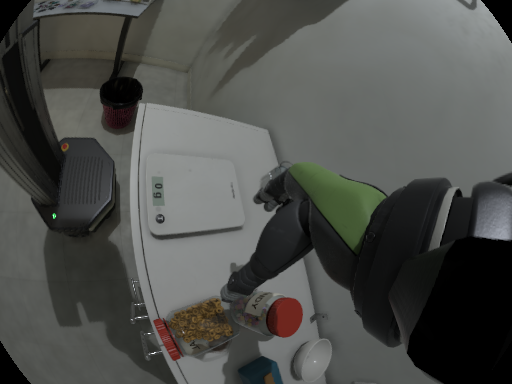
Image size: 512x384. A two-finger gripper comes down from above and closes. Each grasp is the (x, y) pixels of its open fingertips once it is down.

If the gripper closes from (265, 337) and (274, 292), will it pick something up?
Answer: Yes

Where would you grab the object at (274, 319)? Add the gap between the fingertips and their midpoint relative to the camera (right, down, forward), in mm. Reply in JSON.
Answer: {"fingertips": [[270, 337], [282, 294]], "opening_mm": 90, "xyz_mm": [39, 230, 274]}

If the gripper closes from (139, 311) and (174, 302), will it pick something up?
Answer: No

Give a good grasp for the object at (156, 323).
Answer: [[156, 342], [179, 334]]

